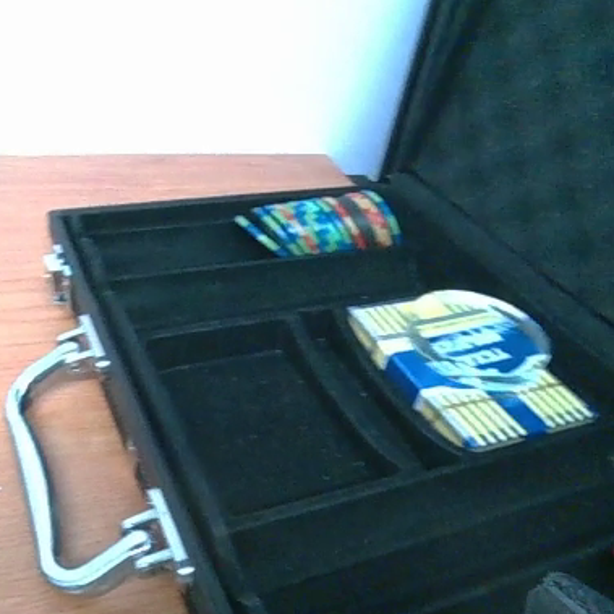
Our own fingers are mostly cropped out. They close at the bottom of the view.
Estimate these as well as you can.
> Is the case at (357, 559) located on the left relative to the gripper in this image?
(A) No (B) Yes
(A)
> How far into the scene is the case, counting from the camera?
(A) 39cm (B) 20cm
(B)
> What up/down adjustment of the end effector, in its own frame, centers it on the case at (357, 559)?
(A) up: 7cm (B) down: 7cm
(B)
